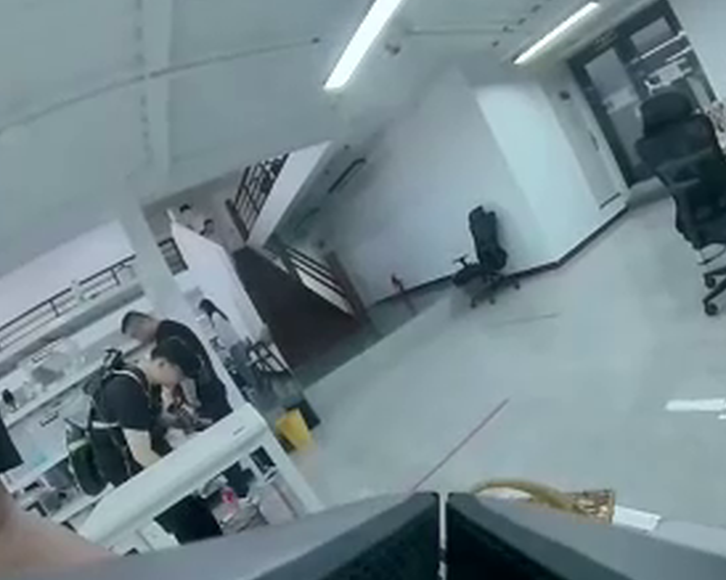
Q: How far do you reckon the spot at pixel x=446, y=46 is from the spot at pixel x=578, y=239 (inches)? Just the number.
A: 106.3
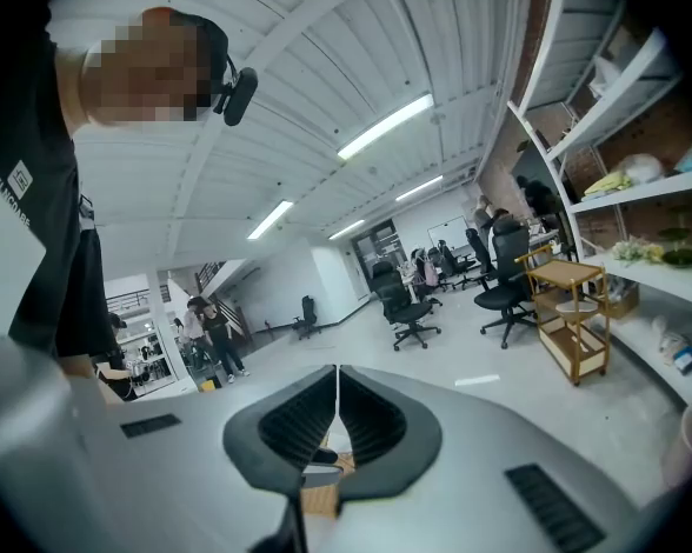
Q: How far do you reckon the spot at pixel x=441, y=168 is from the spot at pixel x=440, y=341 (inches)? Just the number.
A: 148.3
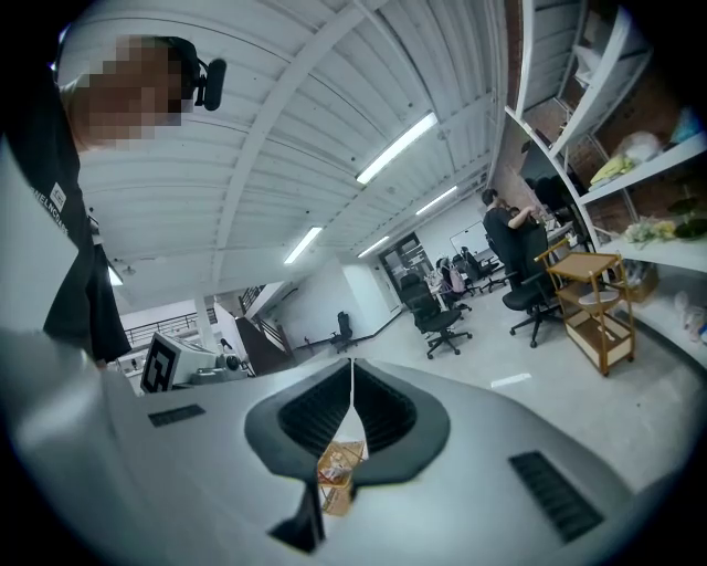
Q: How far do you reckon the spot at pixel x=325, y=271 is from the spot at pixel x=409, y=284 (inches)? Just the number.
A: 121.3
